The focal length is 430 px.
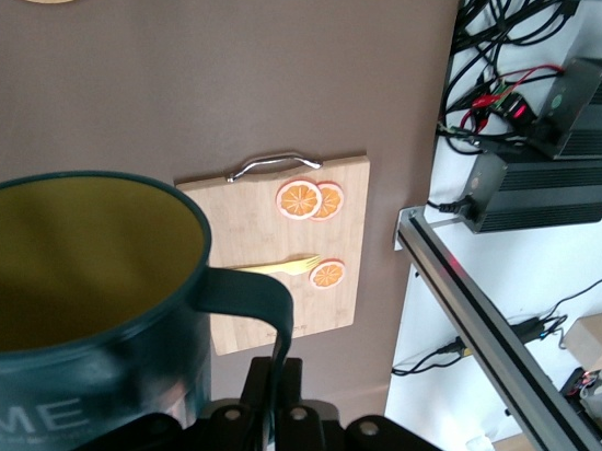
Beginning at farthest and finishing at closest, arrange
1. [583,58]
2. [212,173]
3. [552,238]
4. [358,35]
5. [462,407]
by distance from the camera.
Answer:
[462,407] > [552,238] > [583,58] > [212,173] > [358,35]

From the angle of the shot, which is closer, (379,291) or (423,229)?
(423,229)

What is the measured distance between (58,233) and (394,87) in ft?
1.42

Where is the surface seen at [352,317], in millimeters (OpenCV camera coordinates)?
(89, 159, 725)

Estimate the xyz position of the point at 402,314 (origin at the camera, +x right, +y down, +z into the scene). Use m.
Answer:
(0.190, 0.168, 0.792)

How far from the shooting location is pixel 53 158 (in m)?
0.44

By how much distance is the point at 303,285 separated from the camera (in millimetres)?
641

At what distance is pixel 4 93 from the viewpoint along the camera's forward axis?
392 millimetres

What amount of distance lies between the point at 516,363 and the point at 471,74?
340 mm

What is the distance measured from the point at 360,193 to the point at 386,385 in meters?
0.58

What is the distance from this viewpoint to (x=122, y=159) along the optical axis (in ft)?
1.51

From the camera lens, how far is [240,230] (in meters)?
0.54

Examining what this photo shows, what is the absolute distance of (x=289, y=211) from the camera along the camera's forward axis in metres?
0.54

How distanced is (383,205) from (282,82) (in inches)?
9.24

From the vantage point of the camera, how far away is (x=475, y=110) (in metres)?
0.55

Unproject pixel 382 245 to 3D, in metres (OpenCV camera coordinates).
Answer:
(0.126, 0.032, 0.654)

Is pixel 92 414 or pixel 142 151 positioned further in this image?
pixel 142 151

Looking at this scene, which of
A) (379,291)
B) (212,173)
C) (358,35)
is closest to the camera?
(358,35)

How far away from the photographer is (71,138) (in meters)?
0.43

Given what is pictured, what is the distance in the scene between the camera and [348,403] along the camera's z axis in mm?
958

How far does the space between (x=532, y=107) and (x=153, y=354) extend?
618 millimetres

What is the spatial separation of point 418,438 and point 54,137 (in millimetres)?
449

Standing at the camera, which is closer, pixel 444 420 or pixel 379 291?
pixel 379 291
